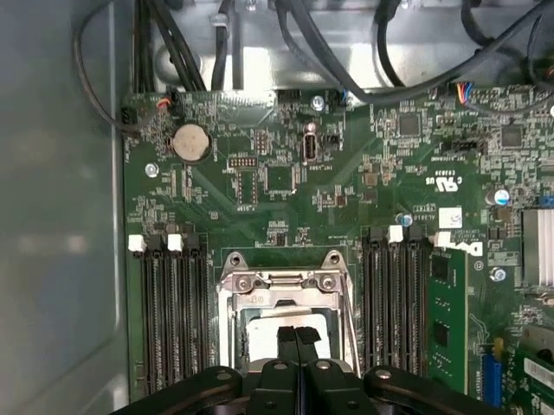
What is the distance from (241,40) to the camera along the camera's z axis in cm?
20.8

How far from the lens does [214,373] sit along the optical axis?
10.9cm

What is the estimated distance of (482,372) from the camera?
0.635 feet

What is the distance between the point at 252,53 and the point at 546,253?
0.20 metres

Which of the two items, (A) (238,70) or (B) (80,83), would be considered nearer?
(B) (80,83)

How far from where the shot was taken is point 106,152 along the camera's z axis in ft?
0.59

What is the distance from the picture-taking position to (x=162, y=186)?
195 millimetres

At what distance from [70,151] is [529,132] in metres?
0.24

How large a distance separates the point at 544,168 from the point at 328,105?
0.418 feet

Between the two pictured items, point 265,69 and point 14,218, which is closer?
point 14,218

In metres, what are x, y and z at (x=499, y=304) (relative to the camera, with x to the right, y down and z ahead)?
(0.128, 0.053, 0.193)

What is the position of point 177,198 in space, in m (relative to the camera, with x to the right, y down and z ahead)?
(-0.055, -0.007, 0.195)

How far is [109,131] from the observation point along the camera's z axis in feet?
0.60

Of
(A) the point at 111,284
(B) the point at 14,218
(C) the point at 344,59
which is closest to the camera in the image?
(B) the point at 14,218

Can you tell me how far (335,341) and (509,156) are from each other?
0.14 metres

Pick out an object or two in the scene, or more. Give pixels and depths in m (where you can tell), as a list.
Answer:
- cpu cover [282,282]: 0.189 m
- wire rod [348,321]
- green circuit board [260,200]: 0.194 m

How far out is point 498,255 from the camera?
0.19 metres

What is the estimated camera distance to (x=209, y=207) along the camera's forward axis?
19.5 cm
